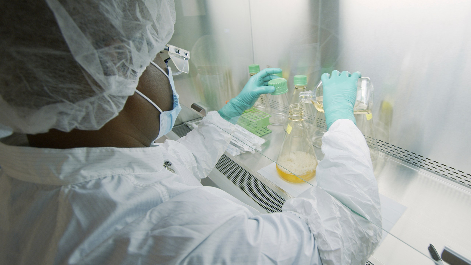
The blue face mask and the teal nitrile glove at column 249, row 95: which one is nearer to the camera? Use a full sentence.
Between the blue face mask and the teal nitrile glove at column 249, row 95, the lens is nearest to the blue face mask.
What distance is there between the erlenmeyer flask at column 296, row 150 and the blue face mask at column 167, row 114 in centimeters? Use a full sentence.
The blue face mask at column 167, row 114 lies at a distance from the erlenmeyer flask at column 296, row 150 of about 30.8 cm.
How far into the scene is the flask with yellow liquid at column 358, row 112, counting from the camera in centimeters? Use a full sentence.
From the lens, the flask with yellow liquid at column 358, row 112 is about 65.3 cm away.
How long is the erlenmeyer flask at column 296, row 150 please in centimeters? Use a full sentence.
The real-world length of the erlenmeyer flask at column 296, row 150 comes to approximately 18.3 cm.
